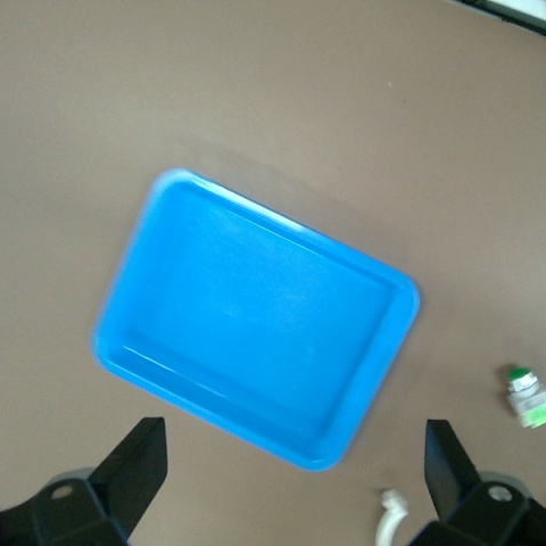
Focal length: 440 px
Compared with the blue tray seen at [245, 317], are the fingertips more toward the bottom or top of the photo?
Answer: The fingertips are nearer the bottom of the photo than the blue tray seen at [245, 317].
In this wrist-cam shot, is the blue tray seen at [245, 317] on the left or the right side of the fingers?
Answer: Going by the photo, left.
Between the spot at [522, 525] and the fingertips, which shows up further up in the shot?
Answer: In the shot, the fingertips appear further up.
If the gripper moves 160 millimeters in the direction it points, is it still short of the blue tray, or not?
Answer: Yes
